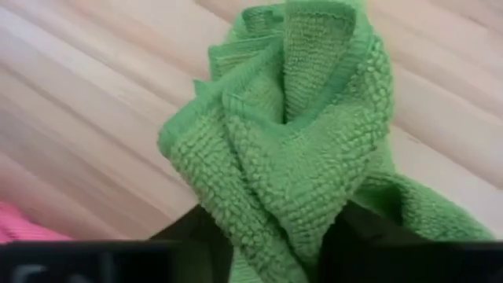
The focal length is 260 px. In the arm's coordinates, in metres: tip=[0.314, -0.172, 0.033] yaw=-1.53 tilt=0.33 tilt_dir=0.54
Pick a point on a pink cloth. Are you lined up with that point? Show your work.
Pink cloth: at (18, 229)
Where the gripper would land: (273, 185)
Gap right in the picture ≈ -0.153 m
Gap up in the picture ≈ -0.037 m
Picture right, in the arm's axes = (cos(yaw), sin(yaw)) = (cos(-1.53), sin(-1.53)) = (0.041, -0.999)
Picture up, in the arm's axes = (-sin(yaw), cos(yaw)) = (0.999, 0.041)
Move = gap right · picture right + gap up · picture up = -0.153 · (0.041, -0.999) + (-0.037) · (0.999, 0.041) = (-0.043, 0.151) m
Goal = tip + move = (0.314, -0.172) + (-0.043, 0.151) = (0.271, -0.021) m
Distance to move = √((-0.043)² + 0.151²) = 0.157 m
Lined up (within 0.02 m)? 0.157 ≥ 0.02, so no
